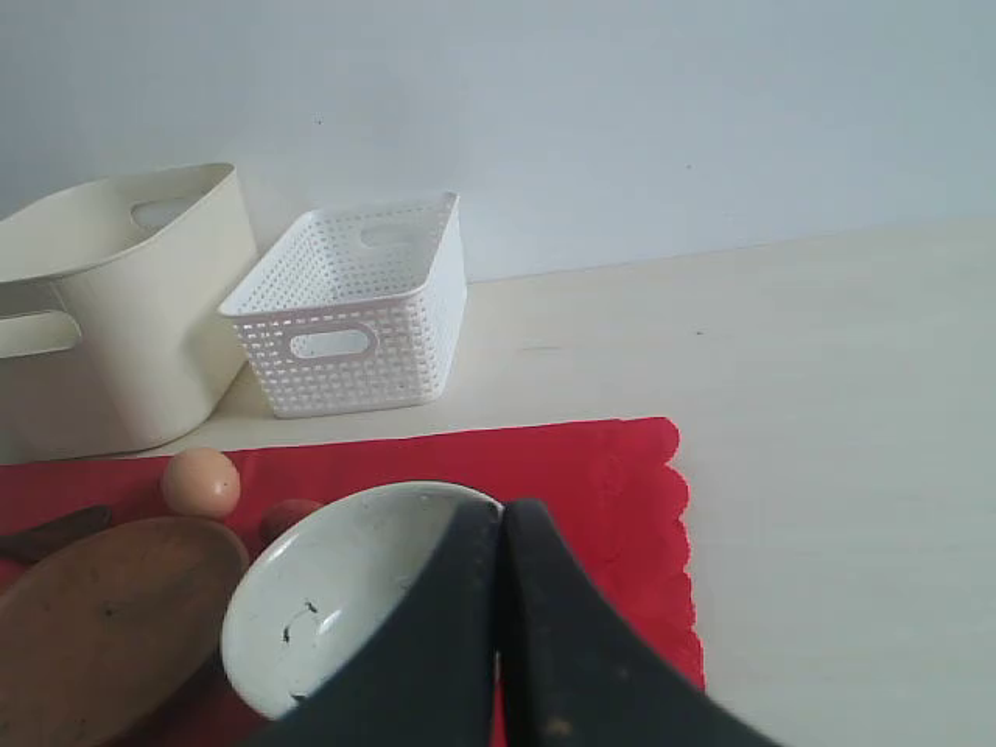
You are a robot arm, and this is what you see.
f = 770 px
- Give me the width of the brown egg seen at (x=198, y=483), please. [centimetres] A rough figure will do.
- 4 centimetres
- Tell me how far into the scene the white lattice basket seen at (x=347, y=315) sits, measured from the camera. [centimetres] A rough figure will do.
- 50 centimetres
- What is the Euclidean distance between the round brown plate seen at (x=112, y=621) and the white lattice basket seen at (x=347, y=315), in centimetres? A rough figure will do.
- 22 centimetres
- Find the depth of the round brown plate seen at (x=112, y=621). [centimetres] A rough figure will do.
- 39 centimetres
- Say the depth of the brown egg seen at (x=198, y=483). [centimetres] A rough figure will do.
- 44 centimetres
